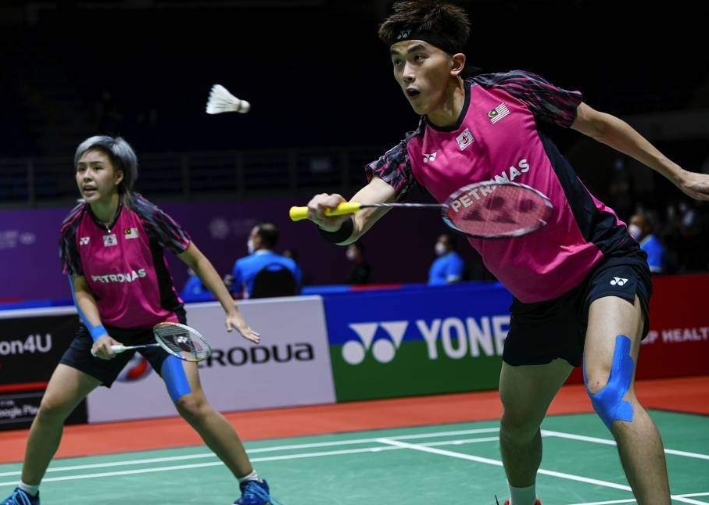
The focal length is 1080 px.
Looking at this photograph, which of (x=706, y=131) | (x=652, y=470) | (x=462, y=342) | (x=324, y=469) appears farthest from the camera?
(x=706, y=131)

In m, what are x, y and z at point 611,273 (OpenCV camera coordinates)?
(0.85, 0.07, 3.55)

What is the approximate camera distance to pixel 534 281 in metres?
3.64

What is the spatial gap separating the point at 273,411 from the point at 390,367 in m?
1.19

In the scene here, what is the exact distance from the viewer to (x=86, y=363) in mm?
5231

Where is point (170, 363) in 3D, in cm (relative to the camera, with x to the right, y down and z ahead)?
(-89, 53, 521)

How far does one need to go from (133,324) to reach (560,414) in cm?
424

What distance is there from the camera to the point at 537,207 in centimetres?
339

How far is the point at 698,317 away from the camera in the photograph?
10605 millimetres

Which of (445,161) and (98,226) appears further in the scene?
(98,226)

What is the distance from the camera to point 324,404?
9.68 meters

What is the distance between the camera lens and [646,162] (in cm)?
358

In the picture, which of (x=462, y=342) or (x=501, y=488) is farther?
(x=462, y=342)

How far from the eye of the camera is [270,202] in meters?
18.6

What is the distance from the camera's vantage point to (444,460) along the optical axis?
21.6 ft

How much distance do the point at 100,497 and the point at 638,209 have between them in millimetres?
11092

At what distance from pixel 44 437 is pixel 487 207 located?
9.08 ft

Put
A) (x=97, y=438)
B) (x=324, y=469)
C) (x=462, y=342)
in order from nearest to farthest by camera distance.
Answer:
(x=324, y=469) < (x=97, y=438) < (x=462, y=342)

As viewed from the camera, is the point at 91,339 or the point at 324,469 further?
the point at 324,469

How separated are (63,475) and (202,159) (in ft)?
45.3

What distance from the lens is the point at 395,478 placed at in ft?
19.8

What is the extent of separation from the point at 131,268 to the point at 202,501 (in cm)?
133

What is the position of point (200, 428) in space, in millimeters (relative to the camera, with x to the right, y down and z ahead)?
(-740, 847, 5197)
